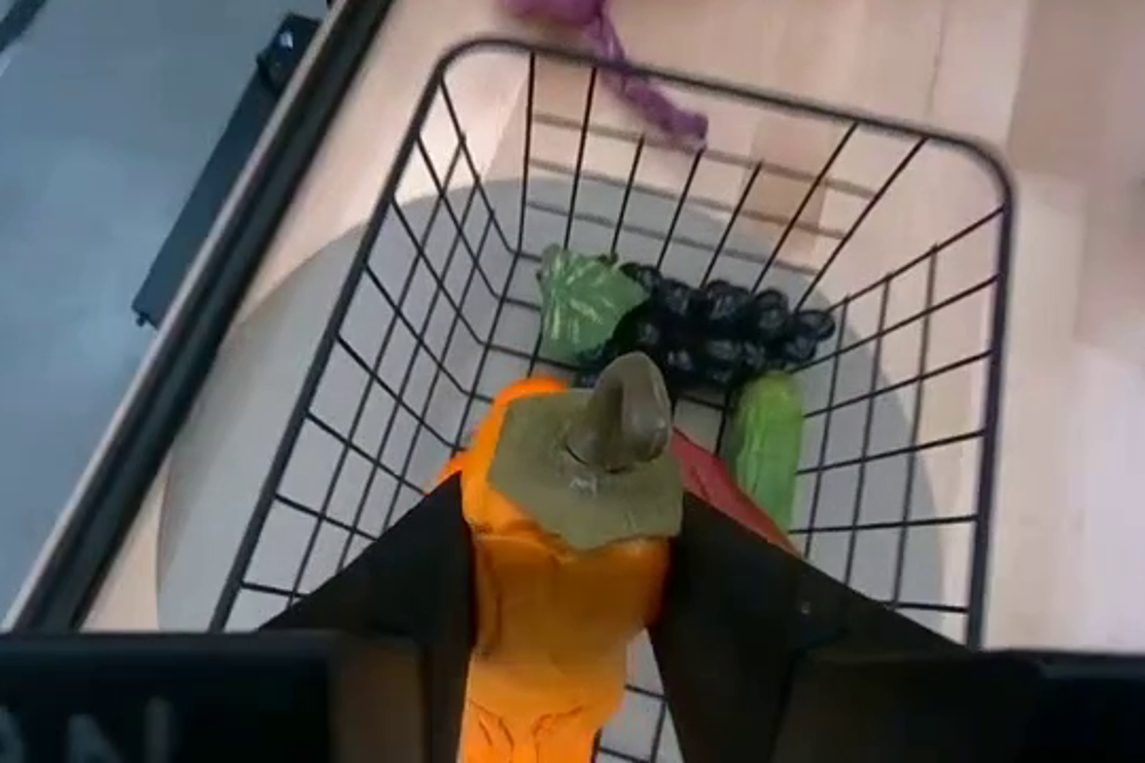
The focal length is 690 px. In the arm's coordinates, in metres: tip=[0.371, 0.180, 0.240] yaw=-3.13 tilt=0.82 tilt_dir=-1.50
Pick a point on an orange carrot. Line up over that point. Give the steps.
Orange carrot: at (550, 573)
Spot straight below the gripper: (565, 504)
Error right in the picture ≈ -0.003 m
Error up in the picture ≈ -0.016 m
Picture right, in the arm's axes = (cos(yaw), sin(yaw)) = (cos(-3.13), sin(-3.13)) = (-1.000, -0.012)
Picture up, in the arm's axes = (-sin(yaw), cos(yaw)) = (0.012, -1.000)
Move = error right · picture right + error up · picture up = -0.003 · (-1.000, -0.012) + (-0.016) · (0.012, -1.000) = (0.003, 0.016) m
Goal = tip + move = (0.371, 0.180) + (0.003, 0.016) = (0.374, 0.196) m
Length of the move = √(0.003² + 0.016²) = 0.016 m
Lined up before the move (within 0.02 m)? 0.016 < 0.02, so yes
